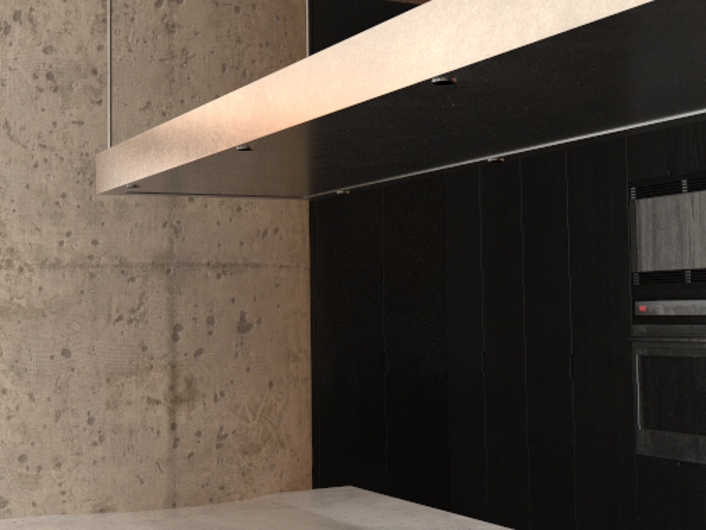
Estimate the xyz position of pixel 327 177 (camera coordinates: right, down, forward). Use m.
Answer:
(-0.05, -0.18, 2.54)

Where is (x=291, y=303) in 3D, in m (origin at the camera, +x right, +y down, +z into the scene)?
(-0.17, 0.10, 3.41)

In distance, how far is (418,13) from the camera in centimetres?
146

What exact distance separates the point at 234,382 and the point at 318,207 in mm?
2972

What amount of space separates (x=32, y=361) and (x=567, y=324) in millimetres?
2935

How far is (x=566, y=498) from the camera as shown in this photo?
5469 millimetres

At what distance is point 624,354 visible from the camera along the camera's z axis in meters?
5.09

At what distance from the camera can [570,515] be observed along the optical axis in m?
5.44

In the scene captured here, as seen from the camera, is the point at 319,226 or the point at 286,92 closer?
the point at 286,92

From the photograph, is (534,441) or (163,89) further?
(534,441)

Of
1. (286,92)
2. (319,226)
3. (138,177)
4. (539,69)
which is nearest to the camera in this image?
(539,69)

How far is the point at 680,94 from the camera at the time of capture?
1.57m

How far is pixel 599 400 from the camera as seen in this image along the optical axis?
5.25m

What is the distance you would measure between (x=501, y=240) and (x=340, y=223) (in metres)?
0.82

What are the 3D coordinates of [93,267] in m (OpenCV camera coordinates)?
(-0.64, 0.00, 3.08)

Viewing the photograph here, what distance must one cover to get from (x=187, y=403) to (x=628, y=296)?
8.17 feet

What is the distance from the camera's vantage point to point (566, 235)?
546 cm

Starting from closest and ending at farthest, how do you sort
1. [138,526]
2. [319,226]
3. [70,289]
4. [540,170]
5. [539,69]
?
[539,69] → [138,526] → [70,289] → [540,170] → [319,226]

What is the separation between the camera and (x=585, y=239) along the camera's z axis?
5.33 m

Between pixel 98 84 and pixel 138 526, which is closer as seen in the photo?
pixel 138 526

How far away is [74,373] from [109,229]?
0.36m

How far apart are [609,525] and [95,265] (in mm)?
2927

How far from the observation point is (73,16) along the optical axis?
311 centimetres
